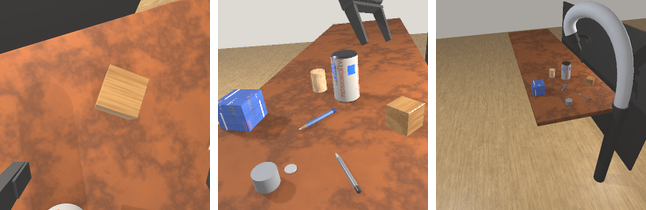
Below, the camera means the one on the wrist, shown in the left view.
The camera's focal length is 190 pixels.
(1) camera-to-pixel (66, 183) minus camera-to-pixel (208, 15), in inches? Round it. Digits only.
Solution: -2
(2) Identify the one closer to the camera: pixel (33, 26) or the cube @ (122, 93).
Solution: cube @ (122, 93)
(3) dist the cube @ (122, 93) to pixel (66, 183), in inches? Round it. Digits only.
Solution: 5
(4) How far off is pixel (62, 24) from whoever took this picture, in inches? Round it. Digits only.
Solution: 27
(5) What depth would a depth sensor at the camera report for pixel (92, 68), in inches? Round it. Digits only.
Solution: 11
